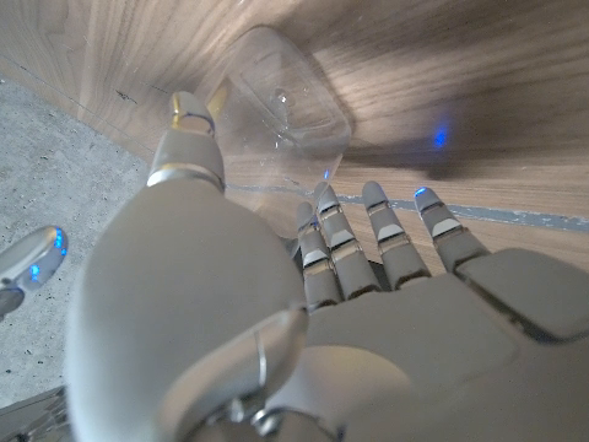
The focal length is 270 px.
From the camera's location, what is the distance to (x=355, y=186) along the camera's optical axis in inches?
10.54

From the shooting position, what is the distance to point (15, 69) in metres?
0.557

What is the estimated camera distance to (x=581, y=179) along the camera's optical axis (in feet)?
0.424

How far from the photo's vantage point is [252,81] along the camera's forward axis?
0.496 ft

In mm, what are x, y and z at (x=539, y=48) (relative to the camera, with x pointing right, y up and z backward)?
(87, 56, -93)

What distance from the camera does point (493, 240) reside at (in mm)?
225

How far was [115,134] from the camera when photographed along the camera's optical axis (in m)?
0.675

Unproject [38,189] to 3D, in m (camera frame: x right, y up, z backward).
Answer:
(-0.633, 0.070, -0.727)

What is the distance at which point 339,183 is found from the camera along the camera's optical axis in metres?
0.282

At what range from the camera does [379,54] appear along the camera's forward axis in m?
0.129

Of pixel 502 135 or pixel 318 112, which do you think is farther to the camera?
pixel 318 112

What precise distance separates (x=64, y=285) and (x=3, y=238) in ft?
0.536

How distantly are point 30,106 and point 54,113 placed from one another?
4.2 centimetres

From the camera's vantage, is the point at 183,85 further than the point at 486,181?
Yes

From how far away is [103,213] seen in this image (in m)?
0.813

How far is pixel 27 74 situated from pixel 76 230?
1.232 feet

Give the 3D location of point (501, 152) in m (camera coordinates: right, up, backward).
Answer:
(0.112, 0.034, -0.141)

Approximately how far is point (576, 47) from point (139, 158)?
0.933 metres

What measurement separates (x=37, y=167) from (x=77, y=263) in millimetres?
242

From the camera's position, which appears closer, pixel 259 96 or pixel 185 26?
pixel 259 96

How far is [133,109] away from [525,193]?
1.550 ft

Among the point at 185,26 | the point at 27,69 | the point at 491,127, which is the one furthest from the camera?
the point at 27,69

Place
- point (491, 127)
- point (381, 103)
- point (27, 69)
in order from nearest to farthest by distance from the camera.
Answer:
point (491, 127) < point (381, 103) < point (27, 69)
